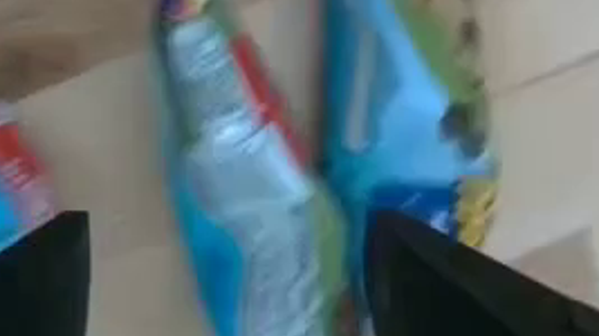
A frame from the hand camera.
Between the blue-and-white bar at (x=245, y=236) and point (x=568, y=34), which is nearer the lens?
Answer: the blue-and-white bar at (x=245, y=236)
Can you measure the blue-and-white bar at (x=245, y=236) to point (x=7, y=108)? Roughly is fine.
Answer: around 6 cm
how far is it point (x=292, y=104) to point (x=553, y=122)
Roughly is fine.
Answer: around 7 cm
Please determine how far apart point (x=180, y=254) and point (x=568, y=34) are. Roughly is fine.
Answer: around 12 cm
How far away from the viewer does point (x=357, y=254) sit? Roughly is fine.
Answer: around 17 cm
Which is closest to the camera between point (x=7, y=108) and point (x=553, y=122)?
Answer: point (x=7, y=108)
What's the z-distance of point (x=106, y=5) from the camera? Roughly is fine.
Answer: around 16 cm
